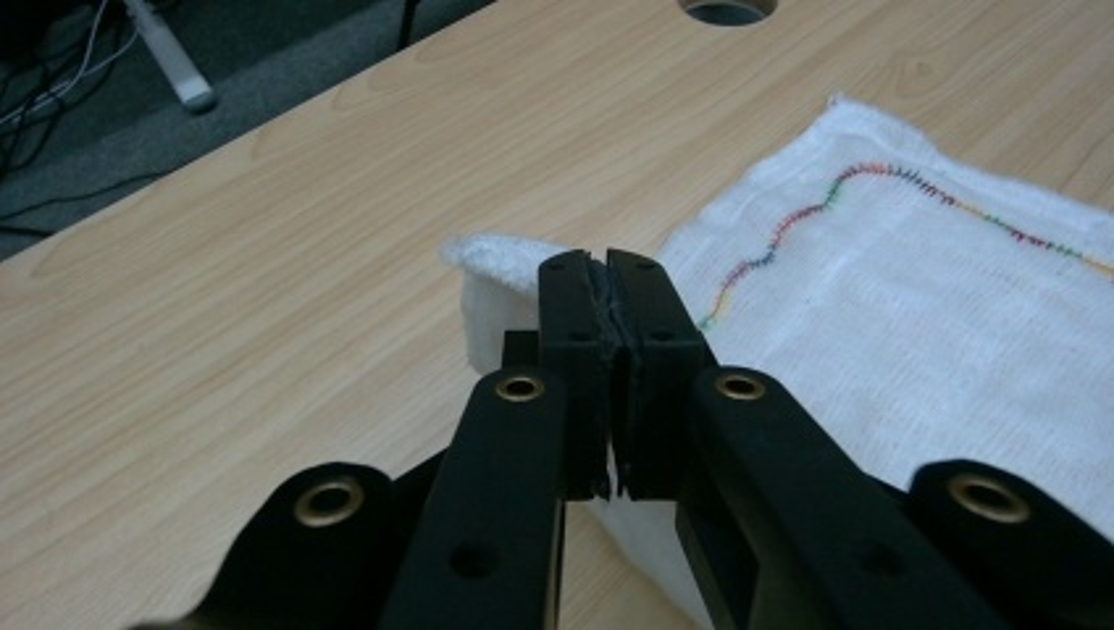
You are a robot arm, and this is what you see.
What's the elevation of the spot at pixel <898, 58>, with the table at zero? 0.000 metres
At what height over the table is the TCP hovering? 0.069 metres
